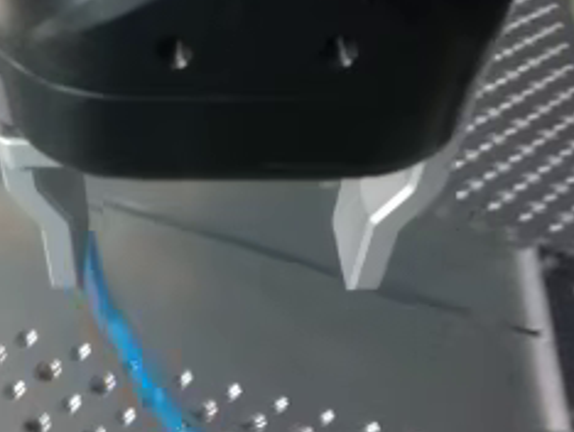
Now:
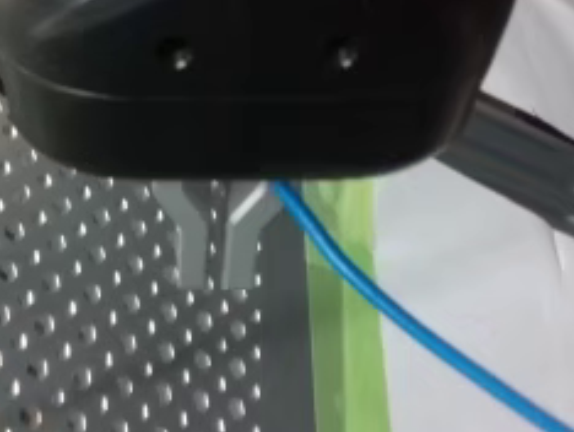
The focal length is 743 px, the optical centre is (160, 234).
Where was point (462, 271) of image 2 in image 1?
out of view
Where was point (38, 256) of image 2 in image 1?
out of view
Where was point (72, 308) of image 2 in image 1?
out of view
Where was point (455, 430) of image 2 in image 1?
out of view
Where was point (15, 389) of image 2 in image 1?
out of view
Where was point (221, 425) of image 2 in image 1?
out of view
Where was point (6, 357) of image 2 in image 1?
out of view
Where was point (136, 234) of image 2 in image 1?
out of view
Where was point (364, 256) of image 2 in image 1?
out of view
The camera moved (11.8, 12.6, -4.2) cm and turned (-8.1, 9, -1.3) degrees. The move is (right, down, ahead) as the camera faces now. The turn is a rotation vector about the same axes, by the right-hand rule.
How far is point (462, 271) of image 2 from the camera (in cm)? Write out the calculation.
Match in image 1: out of view, so can't triangulate
Depth by eye: about 47.4 cm
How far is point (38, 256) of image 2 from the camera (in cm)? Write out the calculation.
Match in image 1: out of view, so can't triangulate
Depth by eye: about 33.2 cm
